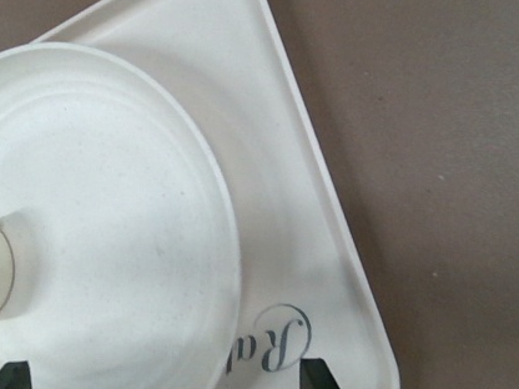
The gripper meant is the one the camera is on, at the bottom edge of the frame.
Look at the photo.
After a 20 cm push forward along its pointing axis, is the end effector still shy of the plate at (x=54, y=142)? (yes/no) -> No
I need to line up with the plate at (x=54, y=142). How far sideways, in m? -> Left 0.063 m
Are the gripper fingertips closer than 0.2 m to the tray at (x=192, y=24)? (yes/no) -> Yes
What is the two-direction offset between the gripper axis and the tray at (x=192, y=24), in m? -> Right 0.009 m; up 0.130 m
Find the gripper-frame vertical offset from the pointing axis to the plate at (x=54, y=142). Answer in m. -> Up 0.076 m
